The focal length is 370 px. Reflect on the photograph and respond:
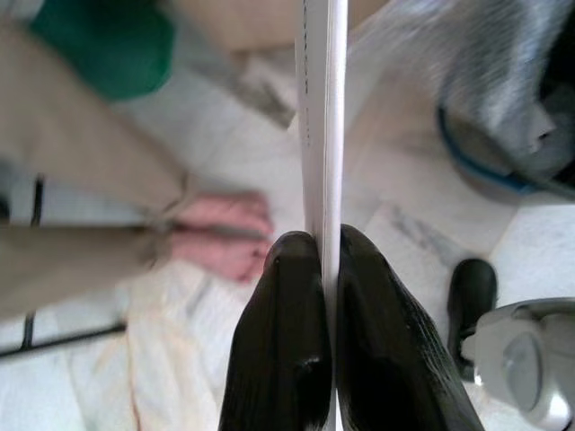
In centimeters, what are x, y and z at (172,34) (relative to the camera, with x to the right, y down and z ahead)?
(-27.2, -42.5, 84.5)

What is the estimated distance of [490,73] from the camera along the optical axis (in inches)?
13.83

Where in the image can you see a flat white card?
(322, 118)

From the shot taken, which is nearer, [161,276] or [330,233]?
[330,233]

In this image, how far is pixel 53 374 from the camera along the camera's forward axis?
2.662 ft

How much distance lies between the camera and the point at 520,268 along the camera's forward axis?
0.573 meters

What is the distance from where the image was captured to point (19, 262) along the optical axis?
1.307ft

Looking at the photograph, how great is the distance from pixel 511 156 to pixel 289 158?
16.68 inches

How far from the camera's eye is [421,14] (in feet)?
1.207

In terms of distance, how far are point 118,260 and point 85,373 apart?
0.428 meters

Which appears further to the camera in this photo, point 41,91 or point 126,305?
point 126,305

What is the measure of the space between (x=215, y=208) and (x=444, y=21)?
464 mm

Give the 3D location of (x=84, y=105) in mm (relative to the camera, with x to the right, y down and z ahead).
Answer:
(-203, -110, 360)

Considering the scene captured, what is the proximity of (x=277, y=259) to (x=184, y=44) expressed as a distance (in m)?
0.898

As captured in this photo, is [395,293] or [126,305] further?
[126,305]

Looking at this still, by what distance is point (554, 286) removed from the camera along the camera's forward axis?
559 millimetres

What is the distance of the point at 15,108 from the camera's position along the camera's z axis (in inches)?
11.93

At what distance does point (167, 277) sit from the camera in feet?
2.488
